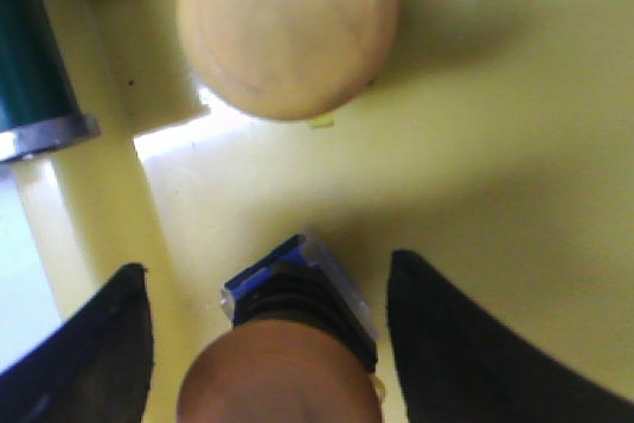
The yellow tray at 492,152 is located 0.092 m from the end effector's fingertips.
